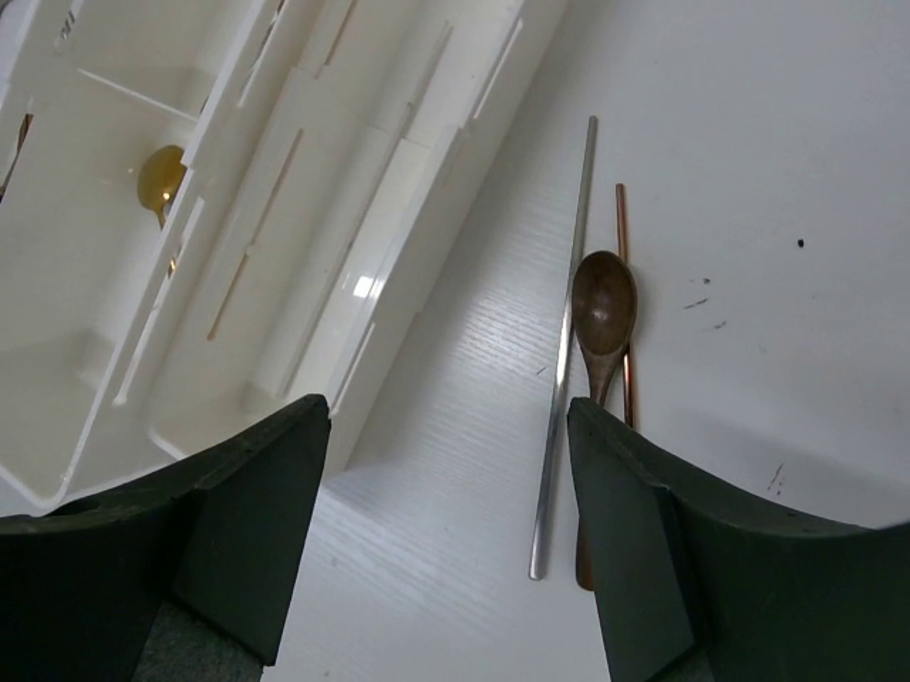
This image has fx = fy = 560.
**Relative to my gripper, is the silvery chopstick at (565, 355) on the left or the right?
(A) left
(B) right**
B

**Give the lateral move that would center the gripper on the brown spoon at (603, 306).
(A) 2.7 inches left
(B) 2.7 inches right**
B

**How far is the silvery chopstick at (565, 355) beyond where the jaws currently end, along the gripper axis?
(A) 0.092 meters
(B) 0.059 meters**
A

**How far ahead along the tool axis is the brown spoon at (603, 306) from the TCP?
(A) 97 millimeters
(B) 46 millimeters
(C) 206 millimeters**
A

